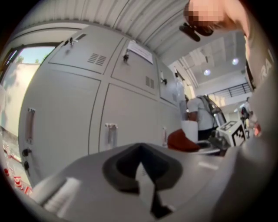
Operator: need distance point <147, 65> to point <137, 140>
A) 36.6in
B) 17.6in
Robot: B
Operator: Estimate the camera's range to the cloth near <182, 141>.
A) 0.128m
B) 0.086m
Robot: A
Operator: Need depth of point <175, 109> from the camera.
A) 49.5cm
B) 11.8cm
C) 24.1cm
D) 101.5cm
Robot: A
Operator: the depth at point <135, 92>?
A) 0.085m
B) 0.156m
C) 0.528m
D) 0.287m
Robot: D
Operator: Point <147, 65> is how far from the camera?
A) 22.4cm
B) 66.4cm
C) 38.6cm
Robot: C
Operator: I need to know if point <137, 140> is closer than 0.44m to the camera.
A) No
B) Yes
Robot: B
